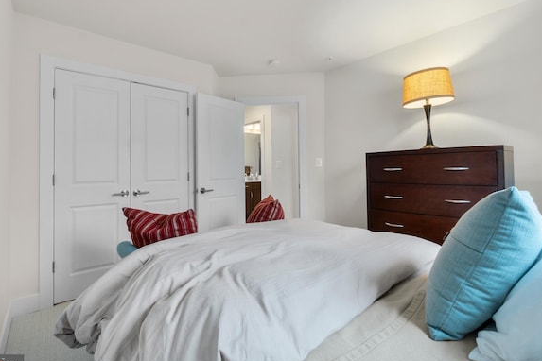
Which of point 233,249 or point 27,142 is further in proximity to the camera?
point 27,142

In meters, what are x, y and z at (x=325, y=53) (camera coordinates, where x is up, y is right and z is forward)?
(1.38, 0.59, 3.15)

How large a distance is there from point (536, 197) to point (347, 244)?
196cm

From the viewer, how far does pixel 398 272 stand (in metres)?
1.08

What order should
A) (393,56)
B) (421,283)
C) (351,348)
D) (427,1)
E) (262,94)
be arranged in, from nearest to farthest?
(351,348) → (421,283) → (427,1) → (393,56) → (262,94)

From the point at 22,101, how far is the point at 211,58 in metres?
1.79

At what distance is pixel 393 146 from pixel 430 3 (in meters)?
1.35

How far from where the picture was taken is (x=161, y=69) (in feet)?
9.98

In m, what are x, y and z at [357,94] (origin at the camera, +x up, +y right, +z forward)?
(1.01, 1.01, 3.44)

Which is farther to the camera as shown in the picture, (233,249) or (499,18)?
(499,18)

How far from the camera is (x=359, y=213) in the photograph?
3.46 meters

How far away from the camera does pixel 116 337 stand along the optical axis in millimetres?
850

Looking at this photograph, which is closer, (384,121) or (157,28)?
(157,28)

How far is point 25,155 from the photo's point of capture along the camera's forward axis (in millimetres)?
2294

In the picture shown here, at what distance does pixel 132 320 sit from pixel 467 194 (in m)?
2.26

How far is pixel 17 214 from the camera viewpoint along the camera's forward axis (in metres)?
2.28

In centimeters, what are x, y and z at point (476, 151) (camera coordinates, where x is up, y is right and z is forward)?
(21, 145, 211)

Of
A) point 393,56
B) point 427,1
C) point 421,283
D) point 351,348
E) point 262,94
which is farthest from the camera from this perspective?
point 262,94

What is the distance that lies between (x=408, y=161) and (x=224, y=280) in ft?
6.87

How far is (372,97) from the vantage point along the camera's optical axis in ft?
10.9

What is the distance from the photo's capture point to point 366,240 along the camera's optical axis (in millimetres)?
1421

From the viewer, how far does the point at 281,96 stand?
12.2 feet

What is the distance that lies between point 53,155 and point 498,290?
9.72ft
